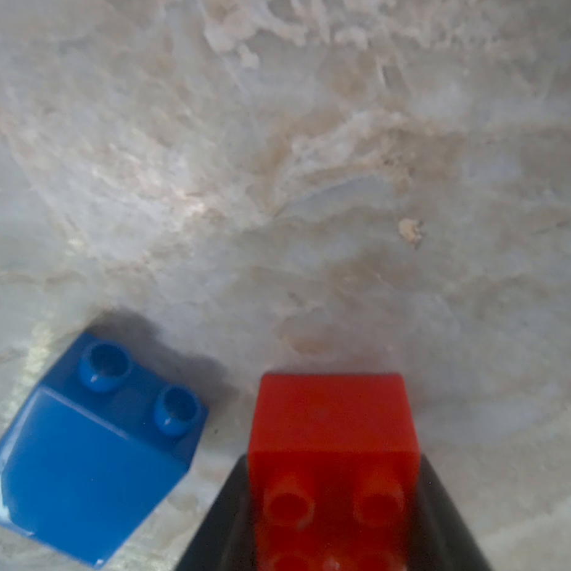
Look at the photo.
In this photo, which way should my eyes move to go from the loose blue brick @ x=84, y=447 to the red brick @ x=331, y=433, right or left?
right

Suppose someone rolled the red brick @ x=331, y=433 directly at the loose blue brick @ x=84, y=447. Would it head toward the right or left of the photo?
left

